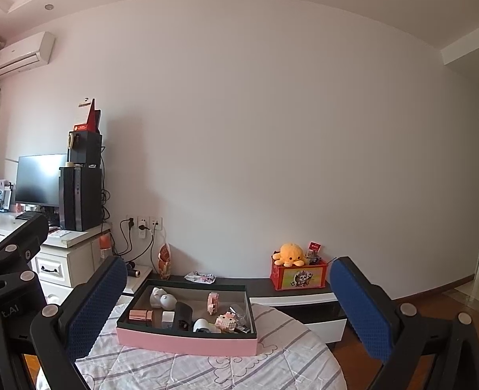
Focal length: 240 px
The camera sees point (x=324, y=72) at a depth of 1.59 meters.
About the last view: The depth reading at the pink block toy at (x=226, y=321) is 0.47 meters.
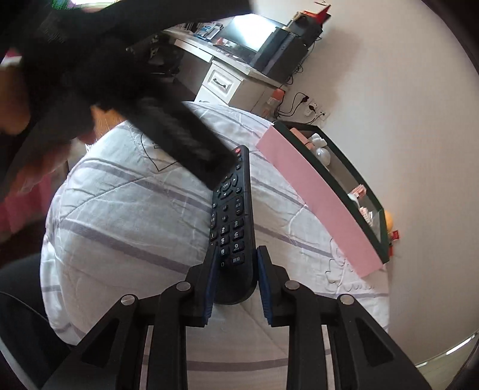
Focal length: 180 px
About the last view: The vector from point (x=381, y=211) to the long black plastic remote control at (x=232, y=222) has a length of 0.43 meters.
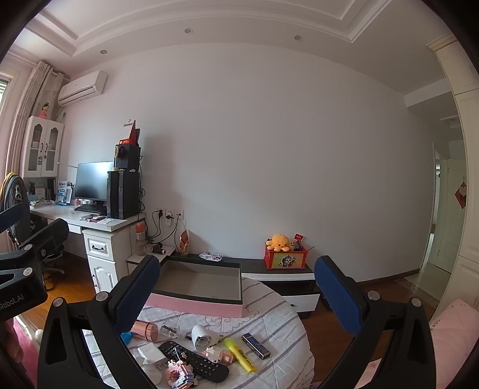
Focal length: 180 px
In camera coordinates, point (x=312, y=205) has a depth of 1.59 meters.
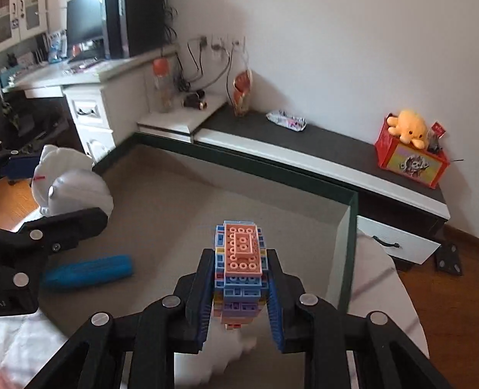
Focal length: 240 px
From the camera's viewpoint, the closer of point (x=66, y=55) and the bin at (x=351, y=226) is the bin at (x=351, y=226).
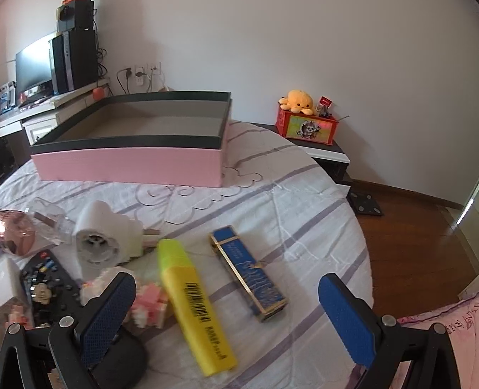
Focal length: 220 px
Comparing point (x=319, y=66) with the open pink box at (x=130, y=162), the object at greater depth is point (x=319, y=66).
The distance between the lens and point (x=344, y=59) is 1.07 meters.
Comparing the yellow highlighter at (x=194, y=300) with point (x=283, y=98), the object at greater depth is point (x=283, y=98).
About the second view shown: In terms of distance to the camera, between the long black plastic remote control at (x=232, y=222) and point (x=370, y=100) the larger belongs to point (x=370, y=100).
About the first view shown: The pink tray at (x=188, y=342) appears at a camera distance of 0.40 meters.
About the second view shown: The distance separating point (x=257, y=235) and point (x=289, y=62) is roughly 1.31 meters.
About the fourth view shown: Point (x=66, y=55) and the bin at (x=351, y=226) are 2.11 meters apart.
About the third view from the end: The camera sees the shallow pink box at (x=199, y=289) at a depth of 0.54 meters.
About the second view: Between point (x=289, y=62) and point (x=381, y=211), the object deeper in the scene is point (x=289, y=62).
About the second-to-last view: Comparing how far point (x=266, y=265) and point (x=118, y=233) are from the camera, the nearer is point (x=266, y=265).
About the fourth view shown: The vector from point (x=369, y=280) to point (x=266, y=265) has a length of 0.17 meters.
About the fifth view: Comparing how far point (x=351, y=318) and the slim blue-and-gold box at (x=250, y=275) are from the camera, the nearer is point (x=351, y=318).
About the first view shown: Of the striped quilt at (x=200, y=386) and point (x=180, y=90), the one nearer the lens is the striped quilt at (x=200, y=386).
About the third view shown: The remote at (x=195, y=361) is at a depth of 0.25 meters.
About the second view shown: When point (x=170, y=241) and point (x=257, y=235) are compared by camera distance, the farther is point (x=257, y=235).
